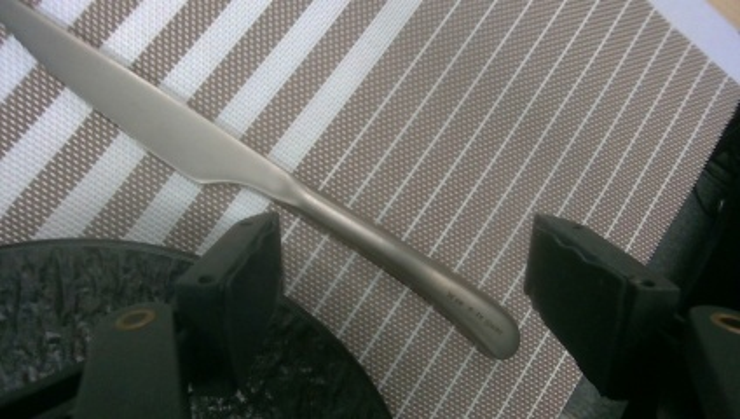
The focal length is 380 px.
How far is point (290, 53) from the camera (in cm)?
14.5
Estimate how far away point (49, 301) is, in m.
0.11
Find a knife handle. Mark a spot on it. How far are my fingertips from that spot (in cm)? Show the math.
Where the fingertips would meet: at (399, 231), depth ~ 11.2 cm
Knife handle: at (482, 318), depth ~ 15.0 cm
Ahead = object depth - fingertip depth = 15.0 - 11.2 = 3.8 cm
Right of the fingertips ~ 3.6 cm
Down from the fingertips ~ 3.7 cm
Total distance = sqrt(ahead**2 + right**2 + down**2) = sqrt(3.8**2 + 3.6**2 + 3.7**2) = 6.4 cm
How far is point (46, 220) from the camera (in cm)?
12.7
